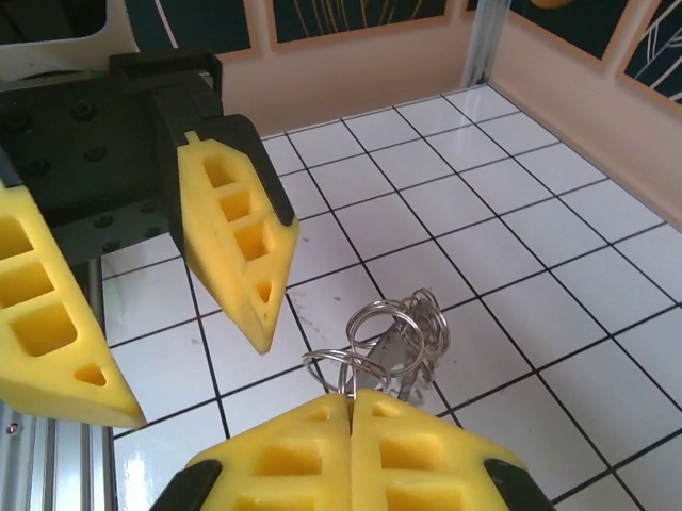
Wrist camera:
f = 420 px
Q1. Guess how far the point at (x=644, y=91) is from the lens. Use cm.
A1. 57.2

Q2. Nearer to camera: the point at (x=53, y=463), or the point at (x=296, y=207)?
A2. point at (x=53, y=463)

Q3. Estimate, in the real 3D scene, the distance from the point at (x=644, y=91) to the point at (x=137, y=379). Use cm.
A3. 72.9

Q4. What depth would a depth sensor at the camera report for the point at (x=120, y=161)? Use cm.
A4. 13.9

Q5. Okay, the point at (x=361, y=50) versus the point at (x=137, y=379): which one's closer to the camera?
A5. point at (x=137, y=379)

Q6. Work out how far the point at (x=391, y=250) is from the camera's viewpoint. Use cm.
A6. 52.8

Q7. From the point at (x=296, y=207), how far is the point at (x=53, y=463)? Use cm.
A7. 38.3

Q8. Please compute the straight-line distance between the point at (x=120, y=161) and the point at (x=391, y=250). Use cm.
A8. 41.3

